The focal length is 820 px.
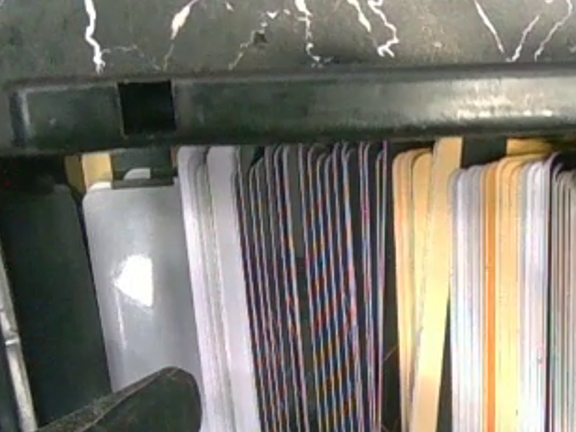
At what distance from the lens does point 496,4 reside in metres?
0.184

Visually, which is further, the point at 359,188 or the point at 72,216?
the point at 72,216

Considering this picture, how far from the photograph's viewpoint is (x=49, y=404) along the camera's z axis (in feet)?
0.561

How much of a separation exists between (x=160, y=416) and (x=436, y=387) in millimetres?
58

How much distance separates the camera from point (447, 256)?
0.159 metres

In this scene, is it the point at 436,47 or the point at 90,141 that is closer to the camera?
the point at 90,141

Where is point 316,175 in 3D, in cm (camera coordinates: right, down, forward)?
(0.6, -0.8, 15.9)

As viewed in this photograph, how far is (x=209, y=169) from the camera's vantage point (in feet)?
0.526

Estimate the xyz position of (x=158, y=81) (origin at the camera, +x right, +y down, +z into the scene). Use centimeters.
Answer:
(-1.6, -1.7, 11.3)

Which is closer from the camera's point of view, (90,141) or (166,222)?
(90,141)

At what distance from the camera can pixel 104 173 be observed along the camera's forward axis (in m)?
0.183

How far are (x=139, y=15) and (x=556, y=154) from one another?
0.309 ft

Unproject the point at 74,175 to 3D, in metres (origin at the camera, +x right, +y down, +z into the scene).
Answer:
(-0.043, -0.008, 0.181)

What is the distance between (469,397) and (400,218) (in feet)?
0.134

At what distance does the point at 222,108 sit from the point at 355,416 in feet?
0.262

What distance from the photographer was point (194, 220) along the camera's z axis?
0.535 feet

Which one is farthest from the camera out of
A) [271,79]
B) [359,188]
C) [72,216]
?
[72,216]

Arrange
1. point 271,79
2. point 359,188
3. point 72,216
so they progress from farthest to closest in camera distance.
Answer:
point 72,216 → point 359,188 → point 271,79

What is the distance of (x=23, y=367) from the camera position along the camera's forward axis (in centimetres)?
16.4

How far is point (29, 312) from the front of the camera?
166mm

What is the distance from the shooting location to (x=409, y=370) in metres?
0.164

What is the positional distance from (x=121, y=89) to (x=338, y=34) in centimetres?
8.5
